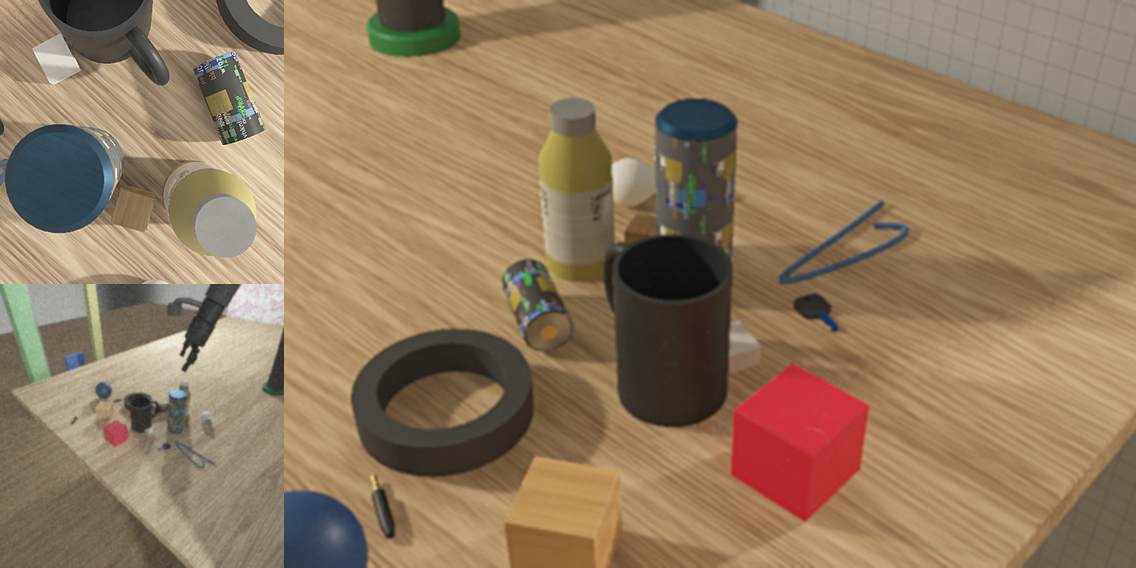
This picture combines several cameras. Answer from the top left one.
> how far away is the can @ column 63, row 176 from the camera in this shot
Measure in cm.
20.5 centimeters
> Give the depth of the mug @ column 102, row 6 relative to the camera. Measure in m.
0.332 meters
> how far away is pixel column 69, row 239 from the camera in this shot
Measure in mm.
340 millimeters
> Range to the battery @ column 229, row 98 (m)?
0.305 meters
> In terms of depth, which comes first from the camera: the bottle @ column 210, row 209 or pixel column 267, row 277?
the bottle @ column 210, row 209
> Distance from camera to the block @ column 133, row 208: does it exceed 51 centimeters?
no
